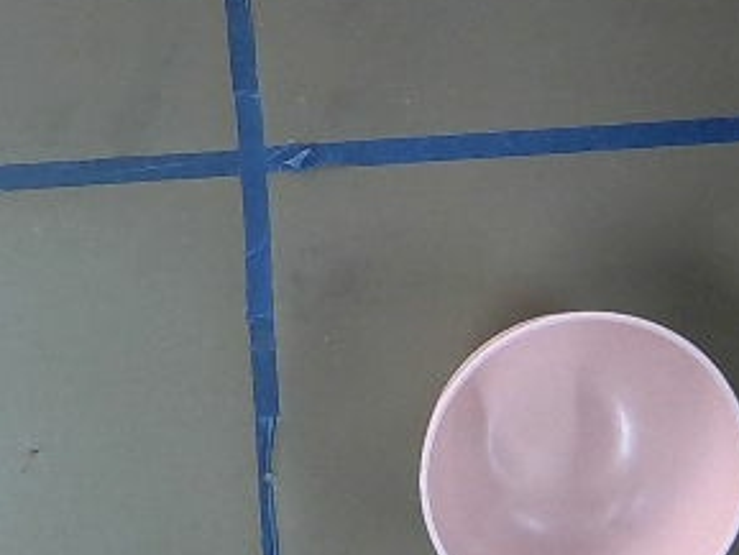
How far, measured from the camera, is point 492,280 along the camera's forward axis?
0.465m

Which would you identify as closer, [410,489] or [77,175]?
[77,175]

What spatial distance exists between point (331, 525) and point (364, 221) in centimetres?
12.3

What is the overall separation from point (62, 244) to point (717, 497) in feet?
0.852

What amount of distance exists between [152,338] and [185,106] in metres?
0.090

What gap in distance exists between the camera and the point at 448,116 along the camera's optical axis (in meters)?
0.452

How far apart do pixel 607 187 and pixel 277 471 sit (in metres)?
0.170

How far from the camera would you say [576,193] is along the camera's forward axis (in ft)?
1.513

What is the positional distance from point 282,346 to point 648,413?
14.3cm

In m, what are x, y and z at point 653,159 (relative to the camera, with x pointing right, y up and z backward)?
(0.109, 0.045, -0.461)

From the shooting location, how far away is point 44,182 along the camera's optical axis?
1.454ft

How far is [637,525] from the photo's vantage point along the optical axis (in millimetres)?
464

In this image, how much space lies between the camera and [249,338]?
460 mm

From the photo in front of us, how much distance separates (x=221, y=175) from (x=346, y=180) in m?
0.048

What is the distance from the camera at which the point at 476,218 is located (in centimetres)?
46.0

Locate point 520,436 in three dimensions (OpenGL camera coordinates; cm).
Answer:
(5.9, -6.2, -47.1)

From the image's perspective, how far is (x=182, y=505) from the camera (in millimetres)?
468

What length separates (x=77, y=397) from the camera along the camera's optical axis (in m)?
0.458

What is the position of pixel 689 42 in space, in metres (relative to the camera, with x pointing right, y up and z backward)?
(0.121, 0.090, -0.455)
